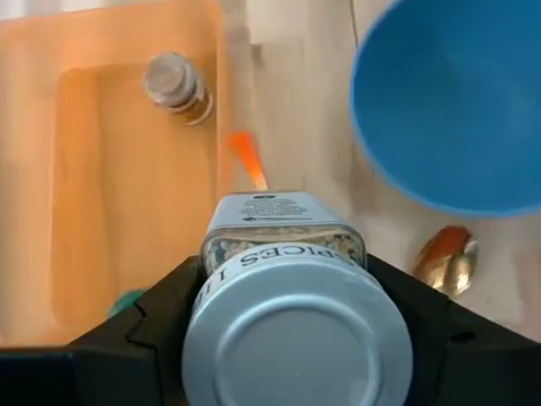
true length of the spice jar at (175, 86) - 6.1 cm.
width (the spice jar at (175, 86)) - 3.8 cm.
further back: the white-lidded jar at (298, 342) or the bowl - The bowl.
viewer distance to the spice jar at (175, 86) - 26.1 cm.
